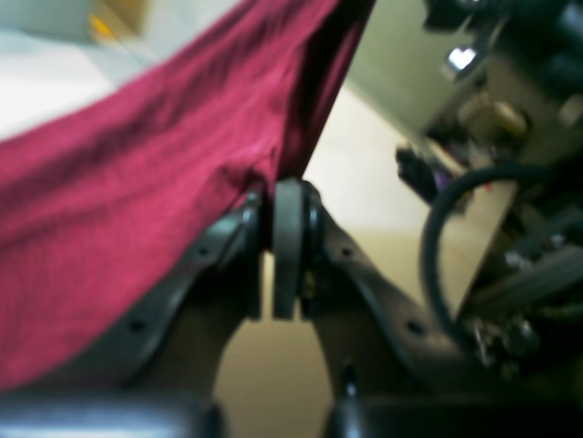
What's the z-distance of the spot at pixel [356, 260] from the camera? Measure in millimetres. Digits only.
83
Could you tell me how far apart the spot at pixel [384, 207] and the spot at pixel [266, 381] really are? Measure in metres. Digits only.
0.39
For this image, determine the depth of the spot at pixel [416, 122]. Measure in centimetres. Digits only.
102
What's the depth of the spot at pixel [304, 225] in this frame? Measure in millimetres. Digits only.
102
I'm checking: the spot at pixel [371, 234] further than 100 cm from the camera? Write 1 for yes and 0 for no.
0
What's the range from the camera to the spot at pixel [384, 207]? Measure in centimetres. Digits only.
59
